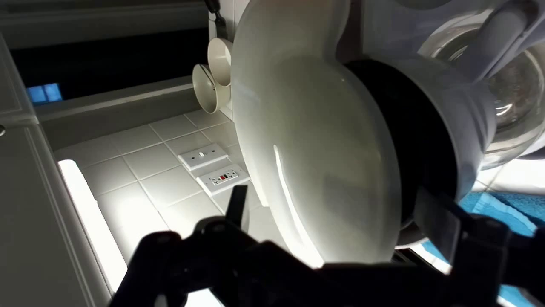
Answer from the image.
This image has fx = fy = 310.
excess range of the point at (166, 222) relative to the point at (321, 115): 19.2 inches
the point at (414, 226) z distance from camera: 8.3 inches
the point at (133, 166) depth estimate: 30.7 inches
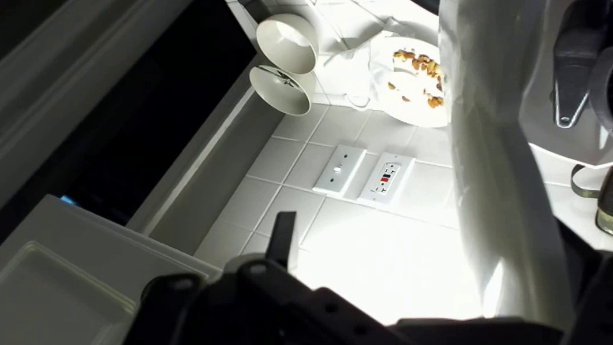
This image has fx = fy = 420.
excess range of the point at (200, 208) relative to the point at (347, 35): 7.0 inches
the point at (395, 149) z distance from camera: 31.8 inches
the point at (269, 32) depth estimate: 30.9 inches
